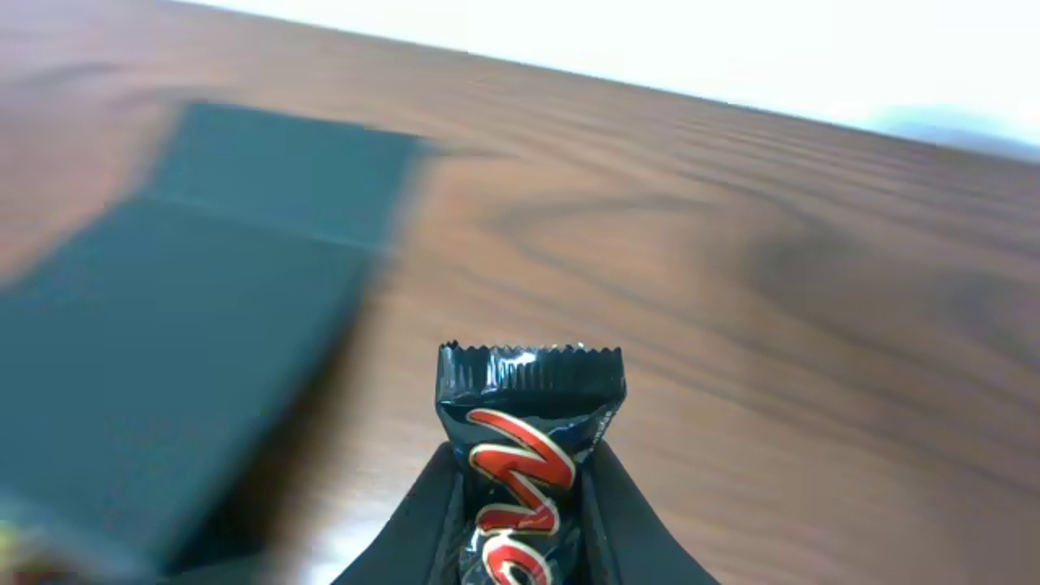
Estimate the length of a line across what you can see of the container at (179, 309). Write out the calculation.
True size ≈ 26.2 cm
Edge pixels: (49, 536), (279, 115)
Size in pixels = √((279 - 49)² + (536 - 115)²) = 480 px
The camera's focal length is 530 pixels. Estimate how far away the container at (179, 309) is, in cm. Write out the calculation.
Distance = focal length · true size / size in pixels = 530 · 26.2 / 480 = 28.9 cm
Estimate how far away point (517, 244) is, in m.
0.294
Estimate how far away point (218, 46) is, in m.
0.387
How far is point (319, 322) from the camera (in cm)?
27.4
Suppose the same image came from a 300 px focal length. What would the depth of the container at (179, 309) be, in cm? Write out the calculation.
Distance = focal length · true size / size in pixels = 300 · 26.2 / 480 = 16.4 cm
